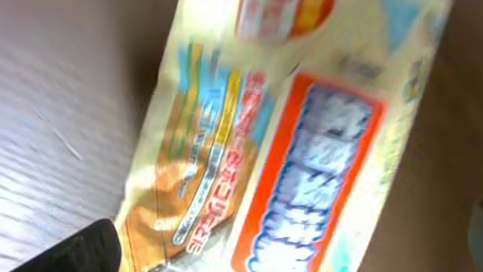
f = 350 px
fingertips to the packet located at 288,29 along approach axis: 6 centimeters
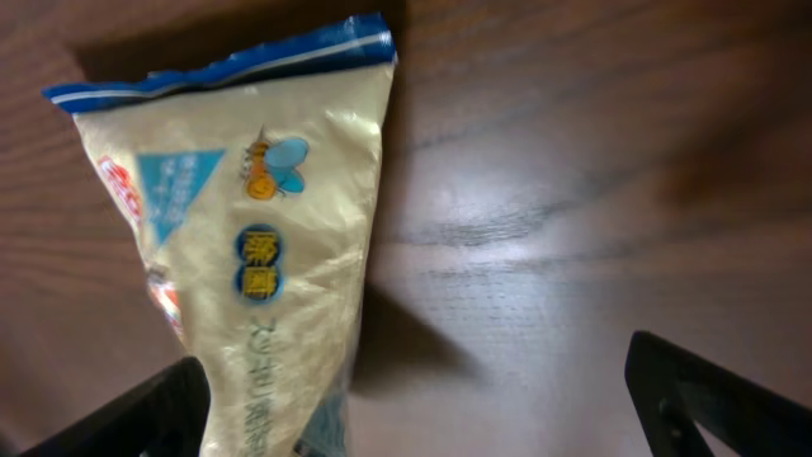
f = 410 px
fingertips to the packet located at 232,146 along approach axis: 4 centimeters
